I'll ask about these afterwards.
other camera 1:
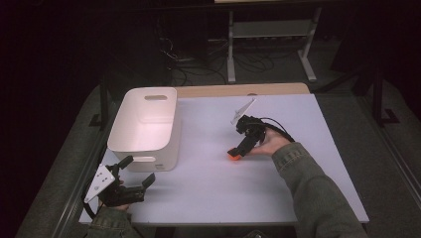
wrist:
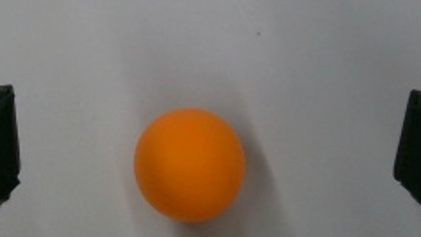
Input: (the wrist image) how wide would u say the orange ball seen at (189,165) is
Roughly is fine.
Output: 38 mm
